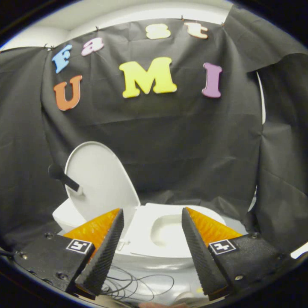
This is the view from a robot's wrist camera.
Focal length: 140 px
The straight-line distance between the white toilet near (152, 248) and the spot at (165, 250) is 52 mm.
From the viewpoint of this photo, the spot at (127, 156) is 1170 mm away.
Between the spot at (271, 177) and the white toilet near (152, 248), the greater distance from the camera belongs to the spot at (271, 177).
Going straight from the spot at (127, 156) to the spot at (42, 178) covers 891 mm.
